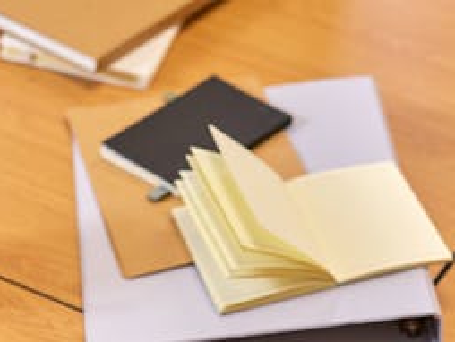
Question: Before I do anything, I need to know how wide the brown folder seen at (129,192) is. Report lengths in meters. Leave out the unit.
Answer: 0.15

Question: Report the depth value at the brown folder seen at (129,192). Report lengths in meters. Leave out the unit.
Answer: 1.52

Question: How far back from the lens is the black notebook cover seen at (192,128), in meters? Leave out the unit.
Answer: 1.56

Question: In this picture, how far from the camera is the white binder under notebook seen at (287,321), in meters? Leave out the unit.
Answer: 1.43

